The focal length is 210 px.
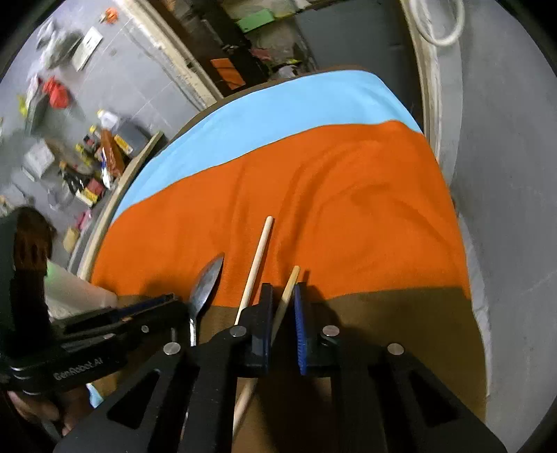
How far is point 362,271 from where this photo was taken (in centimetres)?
11.2

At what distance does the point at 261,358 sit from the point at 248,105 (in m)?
0.31

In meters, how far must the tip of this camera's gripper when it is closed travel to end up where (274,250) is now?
0.03

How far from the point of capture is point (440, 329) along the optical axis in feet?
0.26

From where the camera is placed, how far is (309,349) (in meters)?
0.07

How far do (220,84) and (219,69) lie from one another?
0.70m

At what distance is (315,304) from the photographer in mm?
96

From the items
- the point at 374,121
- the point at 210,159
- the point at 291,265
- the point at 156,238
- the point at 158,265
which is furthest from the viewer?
the point at 210,159

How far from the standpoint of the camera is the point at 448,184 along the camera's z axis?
2.516ft

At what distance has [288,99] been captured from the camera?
23.4 cm

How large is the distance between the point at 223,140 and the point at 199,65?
1.711ft

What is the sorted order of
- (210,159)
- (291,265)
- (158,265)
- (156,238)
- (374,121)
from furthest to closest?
(210,159), (156,238), (158,265), (374,121), (291,265)

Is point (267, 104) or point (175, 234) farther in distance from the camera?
point (267, 104)

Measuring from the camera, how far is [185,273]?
0.17 metres

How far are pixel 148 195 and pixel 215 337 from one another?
0.950 ft

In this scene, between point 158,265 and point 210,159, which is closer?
point 158,265

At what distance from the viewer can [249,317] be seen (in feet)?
0.29

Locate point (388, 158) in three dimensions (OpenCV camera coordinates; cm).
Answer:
(8.2, -5.8, 14.1)

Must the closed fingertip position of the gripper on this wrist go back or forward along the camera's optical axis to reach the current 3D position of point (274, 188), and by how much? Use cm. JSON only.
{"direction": "forward", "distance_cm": 3.9}

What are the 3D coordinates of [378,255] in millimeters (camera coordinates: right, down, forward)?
(56, 12, 113)

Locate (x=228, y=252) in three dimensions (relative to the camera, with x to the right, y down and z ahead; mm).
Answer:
(-39, 13, 156)

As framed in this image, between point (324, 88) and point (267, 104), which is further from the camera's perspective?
point (267, 104)

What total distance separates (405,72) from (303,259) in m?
1.12

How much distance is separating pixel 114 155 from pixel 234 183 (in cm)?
69.9

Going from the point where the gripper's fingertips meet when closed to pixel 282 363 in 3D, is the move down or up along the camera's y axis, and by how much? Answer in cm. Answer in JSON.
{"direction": "down", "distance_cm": 3.0}

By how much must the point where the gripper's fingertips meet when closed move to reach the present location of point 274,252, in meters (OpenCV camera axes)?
(-0.005, -0.025, 0.012)

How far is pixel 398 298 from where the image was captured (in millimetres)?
96
